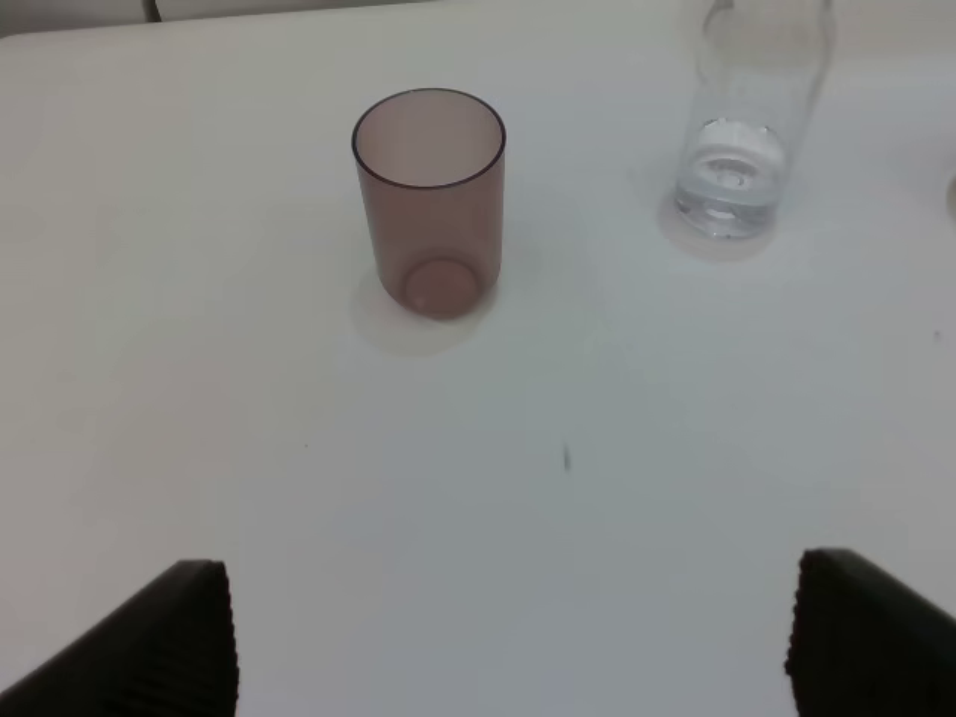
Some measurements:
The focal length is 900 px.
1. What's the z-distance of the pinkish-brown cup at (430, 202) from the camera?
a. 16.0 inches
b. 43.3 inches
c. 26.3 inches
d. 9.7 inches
a. 16.0 inches
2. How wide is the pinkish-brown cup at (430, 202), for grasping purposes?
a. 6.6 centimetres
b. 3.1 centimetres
a. 6.6 centimetres
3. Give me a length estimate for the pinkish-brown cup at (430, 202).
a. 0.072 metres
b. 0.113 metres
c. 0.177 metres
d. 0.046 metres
b. 0.113 metres
